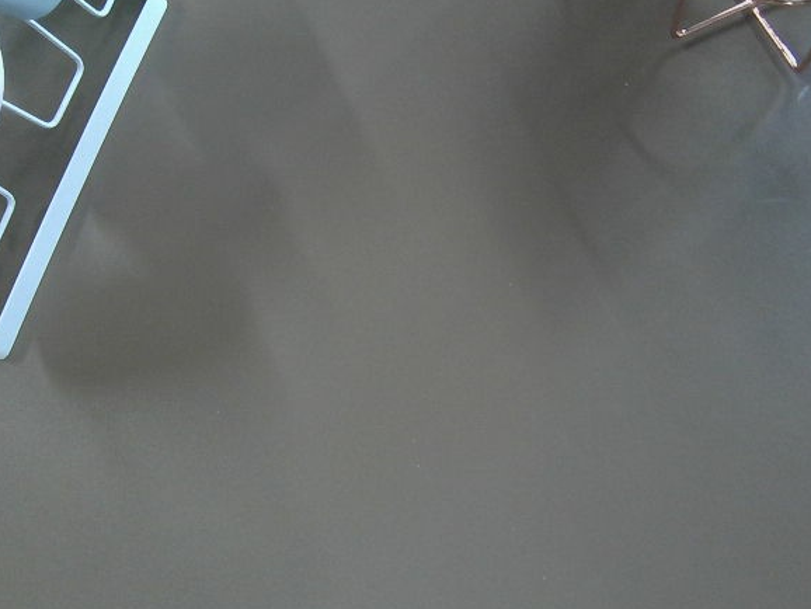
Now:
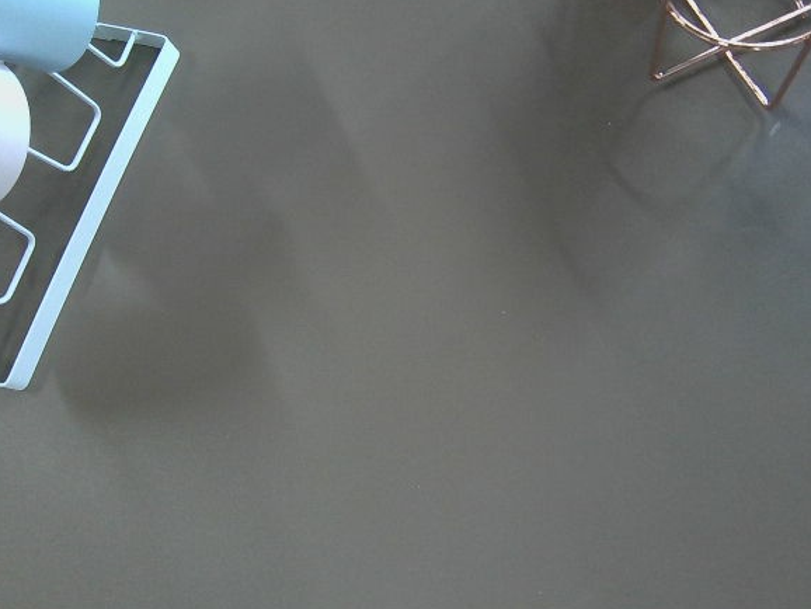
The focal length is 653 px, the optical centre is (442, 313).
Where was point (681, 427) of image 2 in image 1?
[695, 408]
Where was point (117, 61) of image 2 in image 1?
[100, 10]
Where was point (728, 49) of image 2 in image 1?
[756, 6]
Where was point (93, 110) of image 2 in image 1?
[75, 62]
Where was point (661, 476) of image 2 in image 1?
[673, 459]
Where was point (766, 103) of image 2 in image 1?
[795, 64]
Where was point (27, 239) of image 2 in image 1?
[6, 200]
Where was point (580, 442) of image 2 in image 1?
[588, 423]
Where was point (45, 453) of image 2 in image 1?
[27, 426]
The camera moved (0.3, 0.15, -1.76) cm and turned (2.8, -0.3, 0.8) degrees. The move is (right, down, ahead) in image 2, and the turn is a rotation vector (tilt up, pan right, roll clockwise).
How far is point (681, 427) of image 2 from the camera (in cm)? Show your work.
In image 1: (695, 408)
Lens distortion: small
With the camera's turn undone = (695, 408) rotated by (-2.8, 0.3, -0.8) degrees = (703, 437)
Parallax in x = 703 − 681 = 22 px
Pixels from centre = 703 − 442 = 261 px
Depth = (focal length × move right − pixels from centre × move ahead) ÷ parallax = (653 × 0.3 − 261 × (-1.76)) ÷ 22 = (195.9 − (-459.36)) ÷ 22 = 655.26 ÷ 22 = 29.8 cm
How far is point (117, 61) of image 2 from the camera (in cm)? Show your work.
In image 1: (100, 10)
Lens distortion: small
With the camera's turn undone = (100, 10) rotated by (-2.8, 0.3, -0.8) degrees = (108, 53)
Parallax in x = 108 − 117 = -9 px, too small to triangulate
Depth by eye ≈ 40.9 cm
